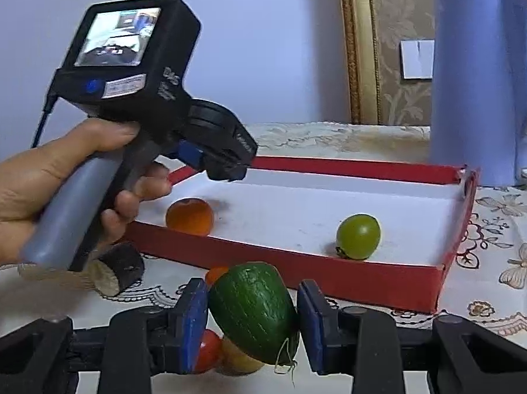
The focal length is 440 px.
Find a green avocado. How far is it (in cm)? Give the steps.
Pixel: (253, 310)
Edge pixels: (231, 266), (282, 365)
Apparent size = √((282 − 231)² + (365 − 266)²) = 111 px
Real size ≈ 3.4 cm
Depth = focal length × real size ÷ apparent size = 440 × 3.4 ÷ 111 = 13.5 cm
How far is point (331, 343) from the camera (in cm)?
9.3
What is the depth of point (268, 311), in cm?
12.4
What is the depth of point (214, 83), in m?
1.16
